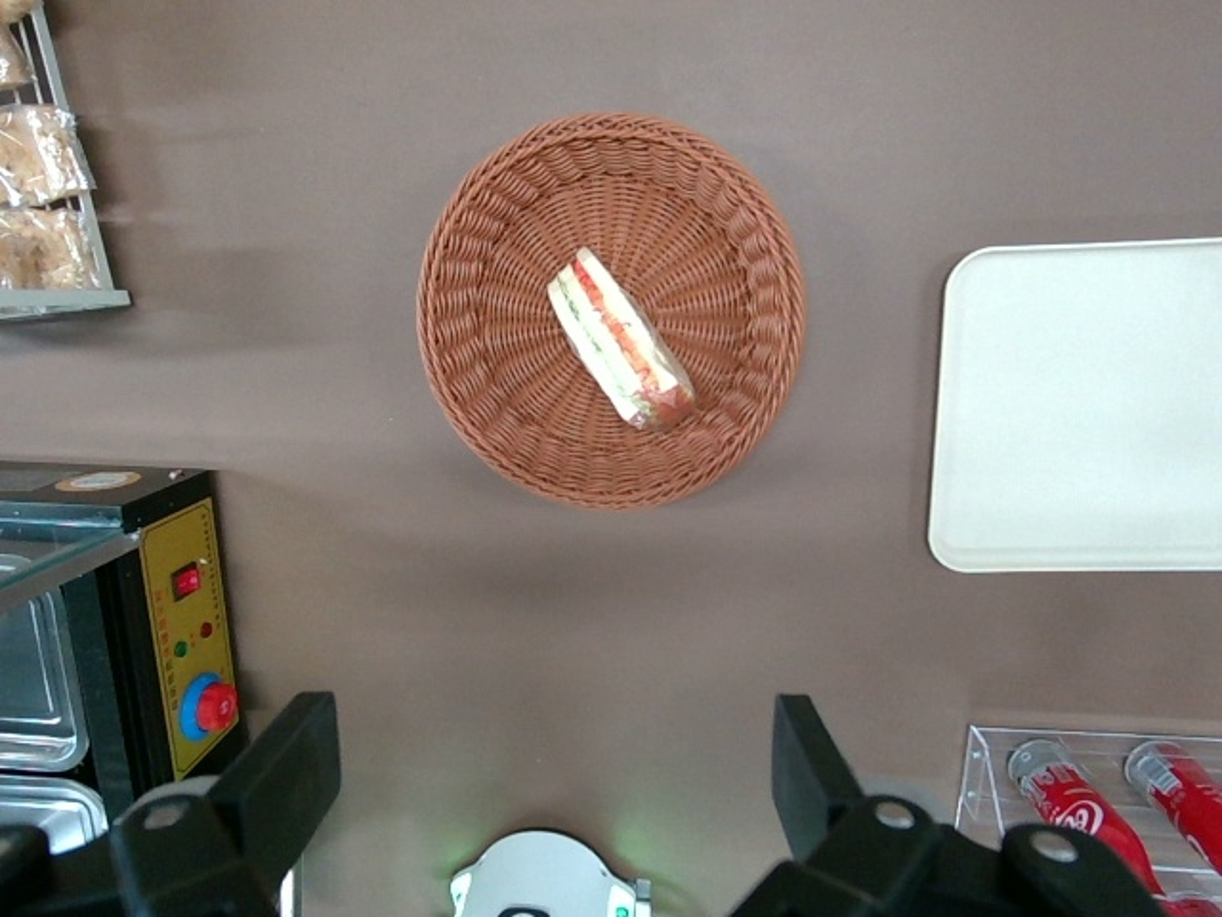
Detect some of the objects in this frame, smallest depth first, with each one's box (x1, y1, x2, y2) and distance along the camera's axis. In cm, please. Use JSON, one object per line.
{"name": "packaged bread", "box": [548, 248, 695, 430], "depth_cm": 52.1}
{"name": "brown wicker basket", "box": [418, 113, 804, 508], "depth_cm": 57.5}
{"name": "white tray", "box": [928, 239, 1222, 571], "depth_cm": 59.2}
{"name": "packaged bread", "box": [0, 208, 99, 290], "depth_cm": 59.7}
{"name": "metal tray", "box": [0, 554, 88, 772], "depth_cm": 61.3}
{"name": "gray wire rack", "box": [0, 8, 132, 321], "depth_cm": 62.4}
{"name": "red soda bottle", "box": [1008, 739, 1163, 894], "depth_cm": 62.6}
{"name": "red soda bottle", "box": [1125, 741, 1222, 873], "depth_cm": 62.6}
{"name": "metal tray", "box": [0, 776, 107, 854], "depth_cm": 62.9}
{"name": "clear plastic bin", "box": [955, 726, 1222, 904], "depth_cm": 68.1}

